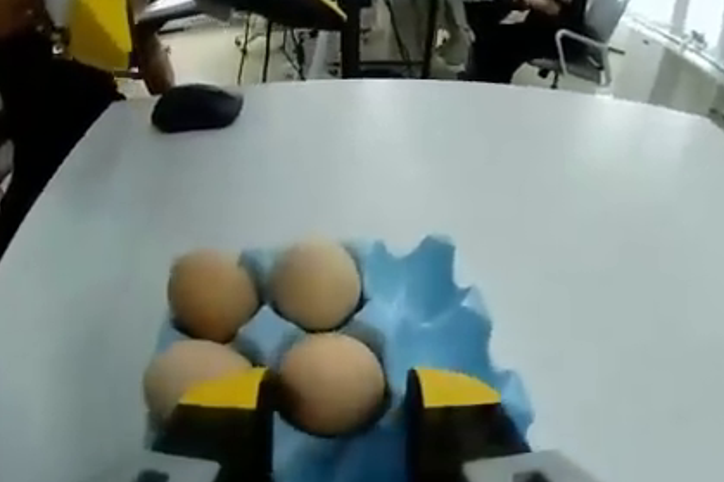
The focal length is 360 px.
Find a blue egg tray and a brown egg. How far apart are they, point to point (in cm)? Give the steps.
Blue egg tray: pixel (410, 318), depth: about 15.7 cm
Brown egg: pixel (313, 280), depth: about 14.7 cm
Difference in the image plane: about 4.7 cm
Depth difference = 15.7 - 14.7 = 1.0 cm
Straight-line distance = sqrt(difference in the image plane^2 + depth difference^2) = sqrt(4.7^2 + 1.0^2) = 4.8 cm
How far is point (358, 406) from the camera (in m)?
0.106
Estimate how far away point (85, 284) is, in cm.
19.0
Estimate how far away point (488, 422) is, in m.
0.070
